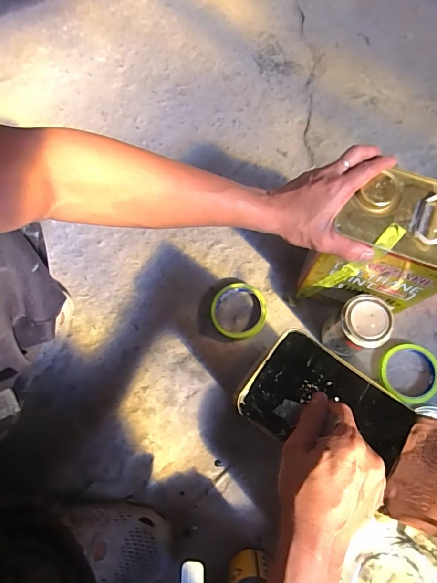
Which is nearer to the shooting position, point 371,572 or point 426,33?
point 371,572

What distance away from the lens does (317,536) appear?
0.259 meters

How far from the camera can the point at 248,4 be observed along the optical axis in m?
1.054

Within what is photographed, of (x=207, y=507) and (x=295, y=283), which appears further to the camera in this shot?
(x=295, y=283)

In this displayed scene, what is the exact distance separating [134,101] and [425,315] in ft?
2.522

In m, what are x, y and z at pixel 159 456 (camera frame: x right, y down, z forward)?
(-0.092, 0.263, 0.587)

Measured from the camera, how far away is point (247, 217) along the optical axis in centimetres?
40.9

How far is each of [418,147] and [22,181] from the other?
73.4cm

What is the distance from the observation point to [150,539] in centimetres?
52.4

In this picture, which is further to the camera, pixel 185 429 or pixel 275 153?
pixel 275 153

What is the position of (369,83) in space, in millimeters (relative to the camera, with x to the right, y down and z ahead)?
(337, -458, 844)

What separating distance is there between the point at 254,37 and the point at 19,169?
927 millimetres

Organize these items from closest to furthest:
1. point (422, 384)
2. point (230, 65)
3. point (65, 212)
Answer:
1. point (65, 212)
2. point (422, 384)
3. point (230, 65)

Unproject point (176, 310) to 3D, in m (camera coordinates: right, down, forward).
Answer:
(-0.073, 0.036, 0.665)

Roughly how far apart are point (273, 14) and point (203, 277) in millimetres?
811

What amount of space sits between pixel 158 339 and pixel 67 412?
187 millimetres

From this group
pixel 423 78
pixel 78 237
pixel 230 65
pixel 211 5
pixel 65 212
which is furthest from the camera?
pixel 211 5

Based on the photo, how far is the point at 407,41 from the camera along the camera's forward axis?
89.6 centimetres

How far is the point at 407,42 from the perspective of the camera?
0.896 metres

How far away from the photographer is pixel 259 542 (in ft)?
1.788

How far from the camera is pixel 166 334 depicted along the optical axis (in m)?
0.650

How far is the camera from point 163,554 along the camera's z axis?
0.515m

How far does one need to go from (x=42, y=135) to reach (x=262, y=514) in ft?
1.844
